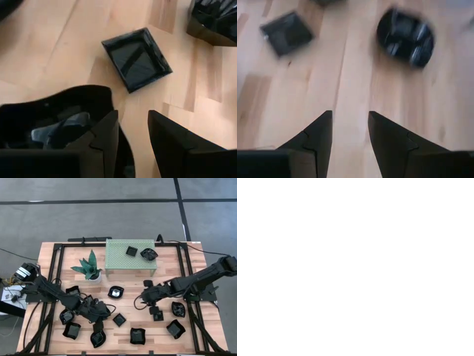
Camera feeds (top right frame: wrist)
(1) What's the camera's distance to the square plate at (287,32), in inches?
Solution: 10 in
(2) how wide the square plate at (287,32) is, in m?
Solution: 0.06 m
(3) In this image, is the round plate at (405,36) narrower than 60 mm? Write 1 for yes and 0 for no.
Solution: 0
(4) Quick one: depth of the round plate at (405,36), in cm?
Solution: 24 cm
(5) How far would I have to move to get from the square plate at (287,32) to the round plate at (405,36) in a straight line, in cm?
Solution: 18 cm
